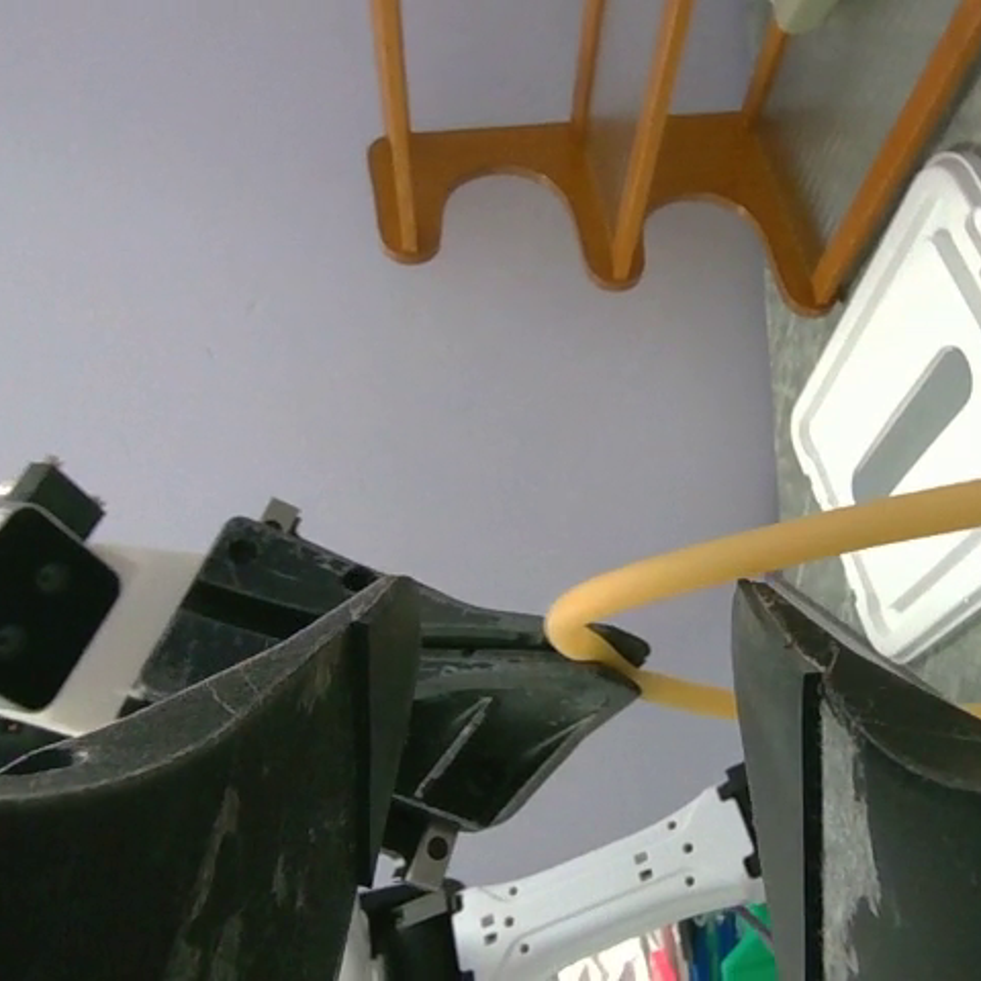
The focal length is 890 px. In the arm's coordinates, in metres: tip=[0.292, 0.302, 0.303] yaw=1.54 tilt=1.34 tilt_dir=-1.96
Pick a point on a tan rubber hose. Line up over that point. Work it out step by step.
Tan rubber hose: at (622, 593)
Spot straight below the gripper: right of the picture
Gap right in the picture ≈ -0.016 m
Gap up in the picture ≈ -0.012 m
Picture right, in the arm's axes = (cos(yaw), sin(yaw)) = (cos(1.54), sin(1.54)) = (0.031, 1.000)
Picture up, in the arm's axes = (-sin(yaw), cos(yaw)) = (-1.000, 0.031)
Move = gap right · picture right + gap up · picture up = -0.016 · (0.031, 1.000) + (-0.012) · (-1.000, 0.031) = (0.012, -0.016) m
New position = tip + move = (0.292, 0.302) + (0.012, -0.016) = (0.304, 0.286) m
Length of the move = √(0.012² + (-0.016)²) = 0.02000 m
Lined up to begin with (within 0.02 m)? 0.02000 ≥ 0.02, so no
